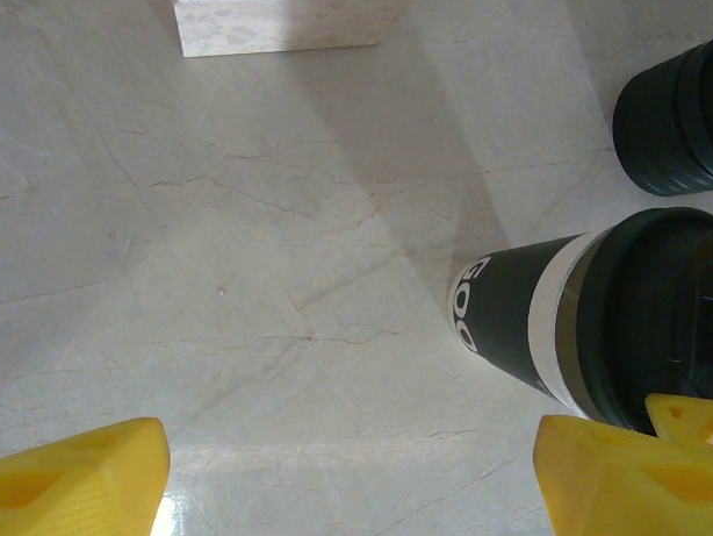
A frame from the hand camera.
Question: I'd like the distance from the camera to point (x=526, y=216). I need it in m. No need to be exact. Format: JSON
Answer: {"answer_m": 0.29}

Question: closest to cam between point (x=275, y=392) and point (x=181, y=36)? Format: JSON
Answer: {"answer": "point (x=181, y=36)"}

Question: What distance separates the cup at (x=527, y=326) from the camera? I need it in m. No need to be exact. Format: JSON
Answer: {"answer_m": 0.19}

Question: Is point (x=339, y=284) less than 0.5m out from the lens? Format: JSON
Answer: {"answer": true}

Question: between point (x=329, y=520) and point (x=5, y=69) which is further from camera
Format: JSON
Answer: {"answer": "point (x=329, y=520)"}

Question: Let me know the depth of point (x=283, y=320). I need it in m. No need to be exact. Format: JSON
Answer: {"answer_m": 0.25}

